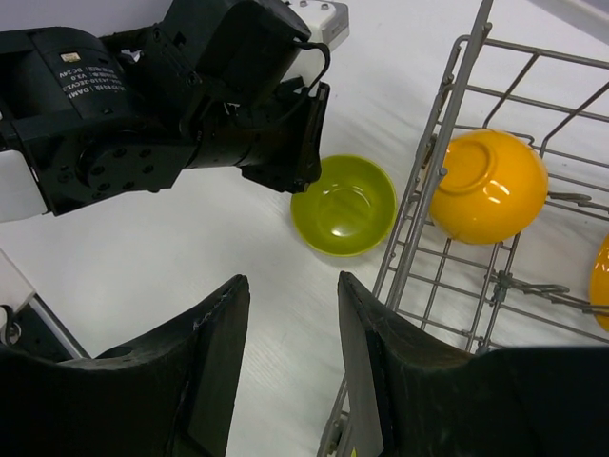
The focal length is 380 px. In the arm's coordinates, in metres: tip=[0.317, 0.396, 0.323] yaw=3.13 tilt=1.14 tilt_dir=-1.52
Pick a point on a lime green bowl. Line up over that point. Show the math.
Lime green bowl: pixel (343, 216)
Going straight down, the gripper lands at: (339, 313)
Error right in the picture ≈ 0.009 m
Error up in the picture ≈ 0.109 m
Picture right, in the arm's axes = (cos(yaw), sin(yaw)) = (cos(3.13), sin(3.13)) = (-1.000, 0.012)
Picture up, in the arm's axes = (-sin(yaw), cos(yaw)) = (-0.012, -1.000)
Move = error right · picture right + error up · picture up = 0.009 · (-1.000, 0.012) + 0.109 · (-0.012, -1.000) = (-0.010, -0.109) m
Goal = tip + move = (0.317, 0.396) + (-0.010, -0.109) = (0.307, 0.287) m
Length of the move = √((-0.010)² + (-0.109)²) = 0.109 m
Already lined up (within 0.02 m)? 0.109 ≥ 0.02, so no
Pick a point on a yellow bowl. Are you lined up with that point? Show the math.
Yellow bowl: pixel (491, 194)
Going straight down, the gripper lands at: (339, 313)
Error right in the picture ≈ 0.136 m
Error up in the picture ≈ 0.088 m
Picture right, in the arm's axes = (cos(yaw), sin(yaw)) = (cos(3.13), sin(3.13)) = (-1.000, 0.012)
Picture up, in the arm's axes = (-sin(yaw), cos(yaw)) = (-0.012, -1.000)
Move = error right · picture right + error up · picture up = 0.136 · (-1.000, 0.012) + 0.088 · (-0.012, -1.000) = (-0.137, -0.086) m
Goal = tip + move = (0.317, 0.396) + (-0.137, -0.086) = (0.180, 0.310) m
Length of the move = √((-0.137)² + (-0.086)²) = 0.162 m
Lined up (within 0.02 m)? 0.162 ≥ 0.02, so no
